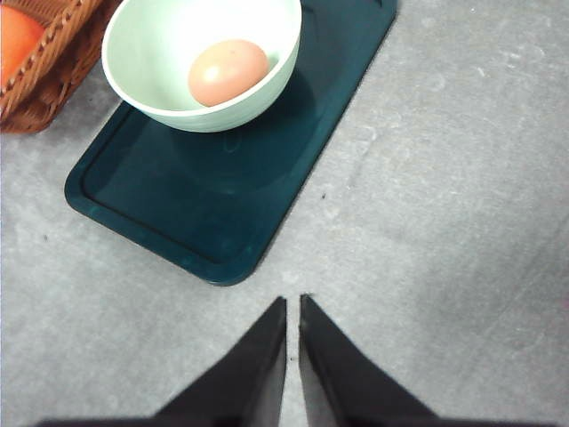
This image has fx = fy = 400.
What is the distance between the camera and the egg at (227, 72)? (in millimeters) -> 265 mm
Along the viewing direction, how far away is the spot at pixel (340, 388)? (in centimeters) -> 7.5 cm
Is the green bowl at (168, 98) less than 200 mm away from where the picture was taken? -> nope
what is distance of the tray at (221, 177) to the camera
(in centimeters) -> 28.8 cm
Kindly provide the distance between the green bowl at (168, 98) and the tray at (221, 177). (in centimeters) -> 7.2 cm
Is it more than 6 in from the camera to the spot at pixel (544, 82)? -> yep
